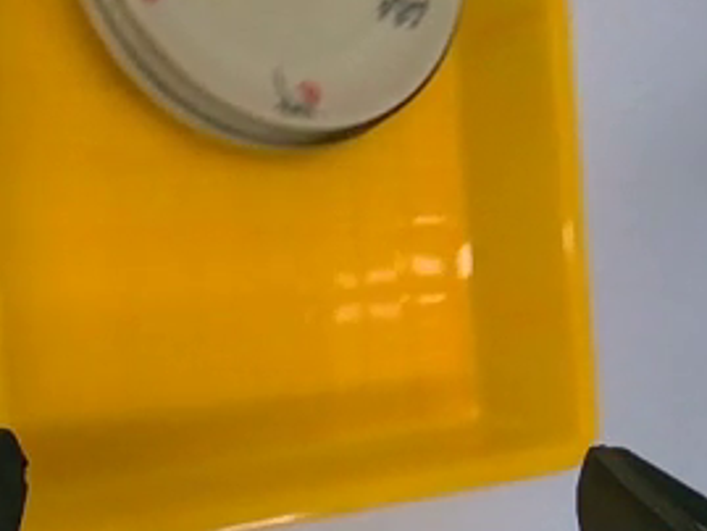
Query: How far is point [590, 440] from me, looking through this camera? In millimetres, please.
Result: Roughly 415 mm
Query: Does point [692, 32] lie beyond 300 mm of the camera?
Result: Yes
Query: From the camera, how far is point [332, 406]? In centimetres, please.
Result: Roughly 42.2 cm
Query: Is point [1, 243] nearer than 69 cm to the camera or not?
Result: Yes
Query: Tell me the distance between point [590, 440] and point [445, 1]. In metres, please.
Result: Roughly 0.183 m
